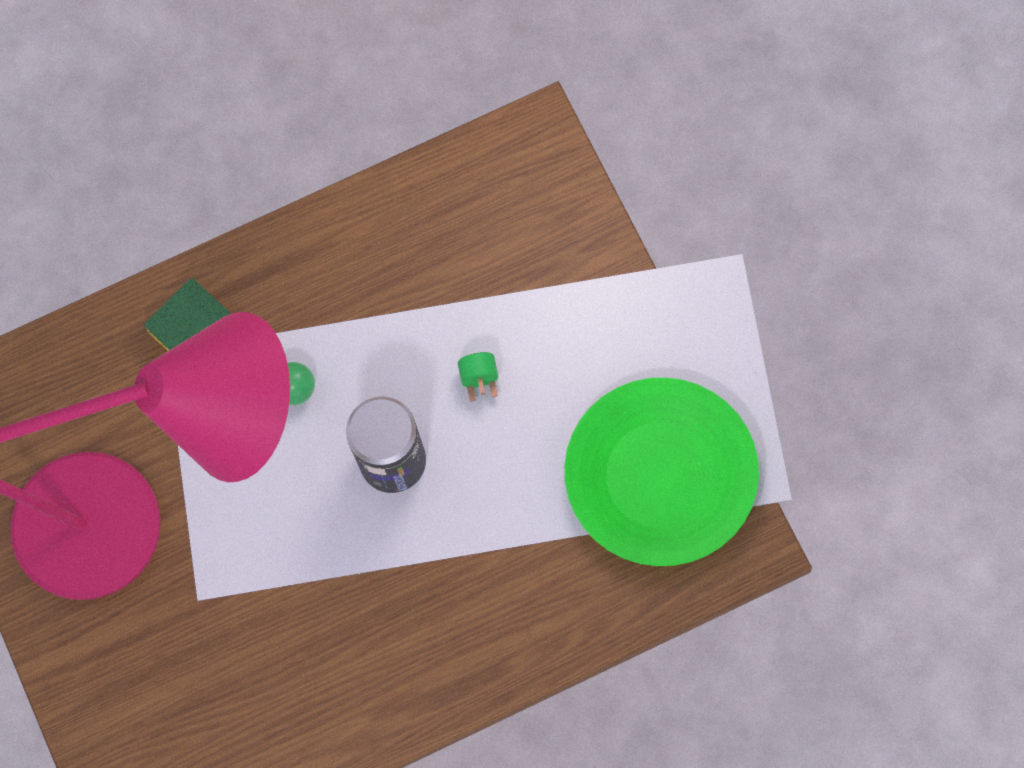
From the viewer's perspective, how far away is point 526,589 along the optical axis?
2.295 meters

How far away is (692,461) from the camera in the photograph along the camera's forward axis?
2317 mm

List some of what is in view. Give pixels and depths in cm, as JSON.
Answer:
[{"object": "plate", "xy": [661, 471], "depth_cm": 231.6}]

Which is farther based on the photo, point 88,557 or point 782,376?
point 782,376

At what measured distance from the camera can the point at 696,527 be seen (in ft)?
7.527

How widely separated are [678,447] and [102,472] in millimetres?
565

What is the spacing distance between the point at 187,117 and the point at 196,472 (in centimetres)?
90.6

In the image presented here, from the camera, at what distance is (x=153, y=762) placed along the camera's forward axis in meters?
2.265

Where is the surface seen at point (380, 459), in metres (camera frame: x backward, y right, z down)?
(-2.210, -0.122, 0.070)

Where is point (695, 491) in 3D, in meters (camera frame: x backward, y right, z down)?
(-2.308, 0.178, 0.104)

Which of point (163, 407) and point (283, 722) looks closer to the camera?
point (163, 407)

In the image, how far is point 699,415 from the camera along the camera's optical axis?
7.619 feet

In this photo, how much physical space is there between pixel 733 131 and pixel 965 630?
0.708m

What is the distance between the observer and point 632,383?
2323 mm

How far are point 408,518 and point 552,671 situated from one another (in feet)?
0.675

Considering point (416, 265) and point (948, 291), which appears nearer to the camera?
point (416, 265)

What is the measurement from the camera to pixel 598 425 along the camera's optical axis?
2320 millimetres

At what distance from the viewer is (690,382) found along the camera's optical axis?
232.0cm
